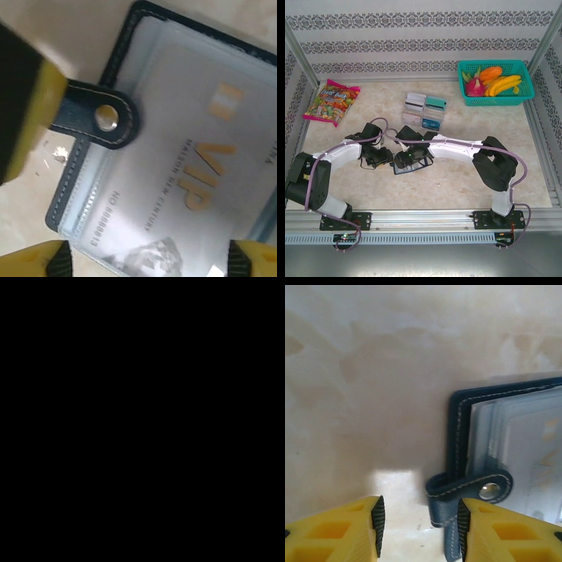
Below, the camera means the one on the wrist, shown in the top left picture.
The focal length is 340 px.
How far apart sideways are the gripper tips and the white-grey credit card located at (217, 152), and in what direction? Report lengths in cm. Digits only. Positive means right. +2.4
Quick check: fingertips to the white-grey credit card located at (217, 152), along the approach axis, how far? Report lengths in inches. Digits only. 1.5
